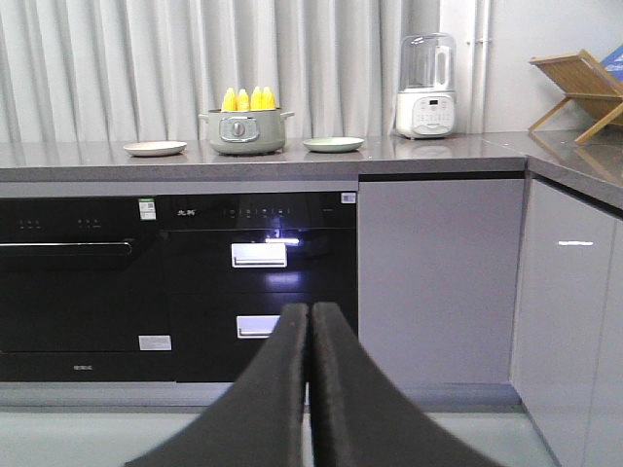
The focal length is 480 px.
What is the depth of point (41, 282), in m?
1.475
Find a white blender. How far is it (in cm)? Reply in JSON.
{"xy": [426, 97], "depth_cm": 167.9}
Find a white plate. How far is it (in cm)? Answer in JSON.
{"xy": [341, 143], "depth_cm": 156.2}
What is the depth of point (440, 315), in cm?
145.5
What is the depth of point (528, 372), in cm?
137.9
